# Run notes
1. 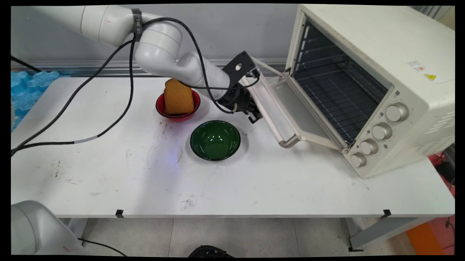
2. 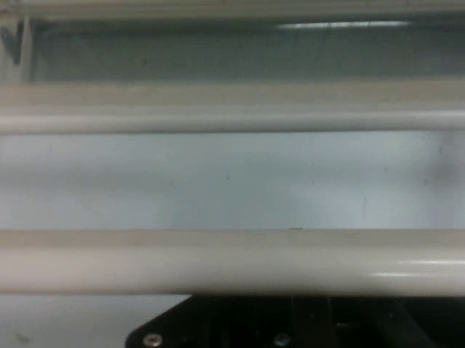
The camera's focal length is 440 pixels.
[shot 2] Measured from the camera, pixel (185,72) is 36.0 centimeters away.
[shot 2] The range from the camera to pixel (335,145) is 33.8 centimeters.
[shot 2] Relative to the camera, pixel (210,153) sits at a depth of 34.1 centimeters.
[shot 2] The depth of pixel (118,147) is 34.7 centimeters.
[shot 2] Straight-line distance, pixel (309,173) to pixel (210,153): 7.7 centimeters.
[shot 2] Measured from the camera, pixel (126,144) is 34.9 centimeters away.
